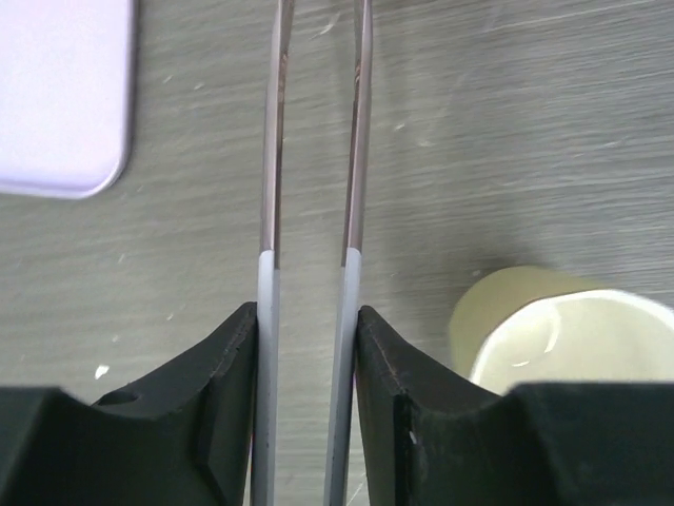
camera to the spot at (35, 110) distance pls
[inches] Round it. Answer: 12 in
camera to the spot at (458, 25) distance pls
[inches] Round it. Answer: 10 in
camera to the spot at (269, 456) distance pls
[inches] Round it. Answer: 5 in
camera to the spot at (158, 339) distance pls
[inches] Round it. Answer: 12 in
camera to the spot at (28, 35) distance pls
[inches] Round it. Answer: 11 in
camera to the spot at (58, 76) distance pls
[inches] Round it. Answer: 11 in
